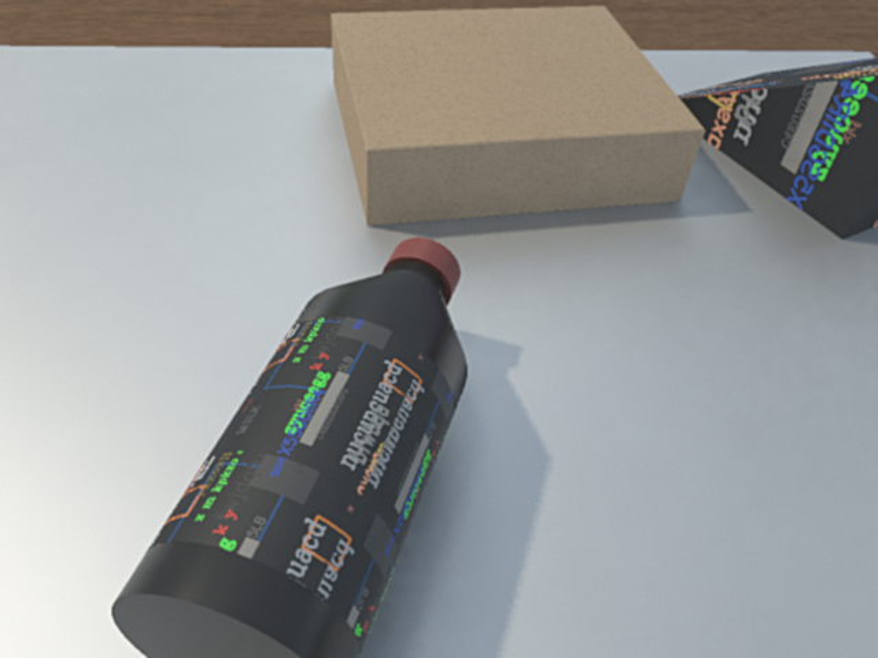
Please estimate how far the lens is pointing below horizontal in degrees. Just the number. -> 45
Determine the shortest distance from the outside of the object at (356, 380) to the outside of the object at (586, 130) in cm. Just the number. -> 6.4
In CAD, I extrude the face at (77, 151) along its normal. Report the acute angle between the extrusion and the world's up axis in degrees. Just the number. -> 0
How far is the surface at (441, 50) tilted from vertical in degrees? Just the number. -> 90
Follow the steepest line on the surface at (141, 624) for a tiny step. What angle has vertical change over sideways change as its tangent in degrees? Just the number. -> 90
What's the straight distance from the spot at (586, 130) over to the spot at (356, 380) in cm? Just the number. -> 21.2
